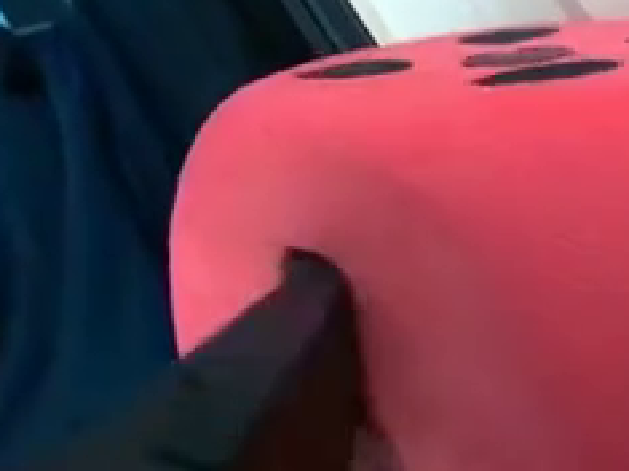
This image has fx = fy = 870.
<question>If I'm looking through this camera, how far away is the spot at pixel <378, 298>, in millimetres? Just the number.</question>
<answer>89</answer>
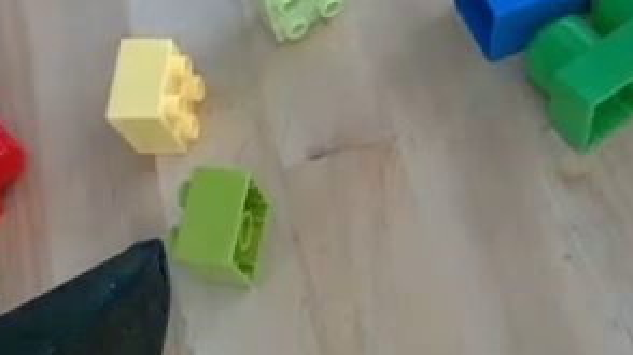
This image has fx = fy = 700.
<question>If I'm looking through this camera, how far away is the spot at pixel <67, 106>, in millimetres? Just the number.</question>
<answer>286</answer>
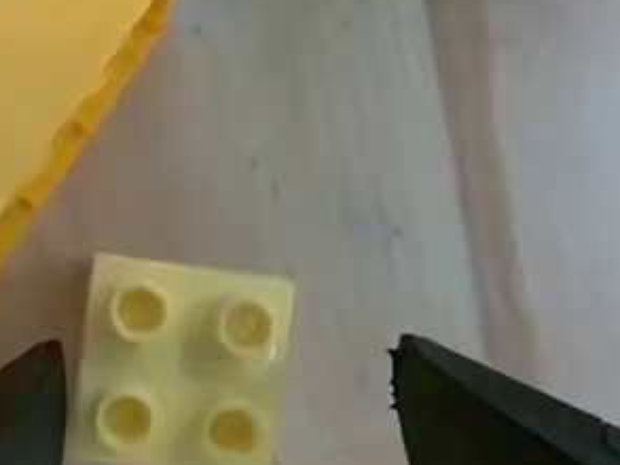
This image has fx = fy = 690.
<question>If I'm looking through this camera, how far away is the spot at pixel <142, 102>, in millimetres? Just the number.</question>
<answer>123</answer>
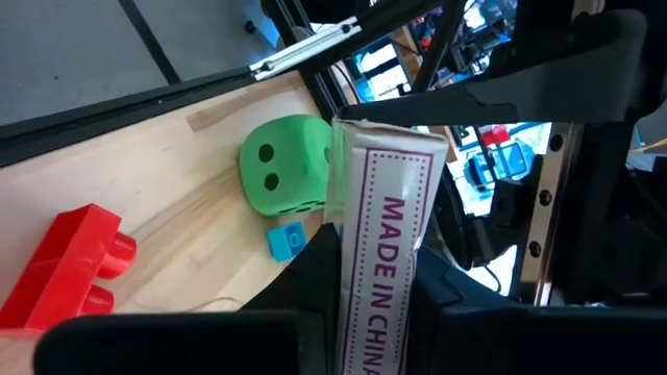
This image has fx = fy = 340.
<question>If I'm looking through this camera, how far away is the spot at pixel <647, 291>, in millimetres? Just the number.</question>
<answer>104</answer>
